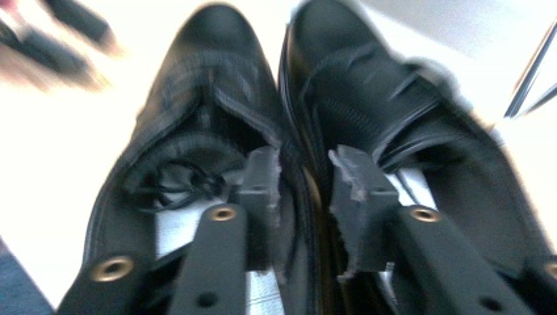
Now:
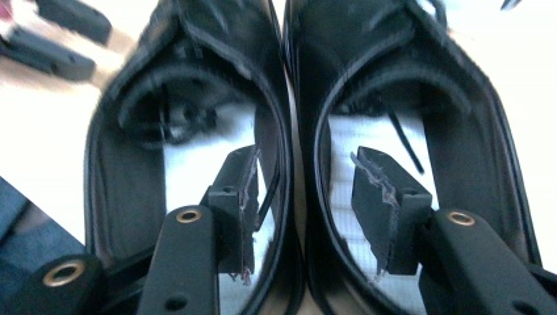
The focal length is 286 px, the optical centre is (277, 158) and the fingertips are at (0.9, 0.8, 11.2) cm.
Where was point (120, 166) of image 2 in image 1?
[118, 227]
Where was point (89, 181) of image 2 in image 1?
[93, 234]
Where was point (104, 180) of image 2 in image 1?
[104, 237]
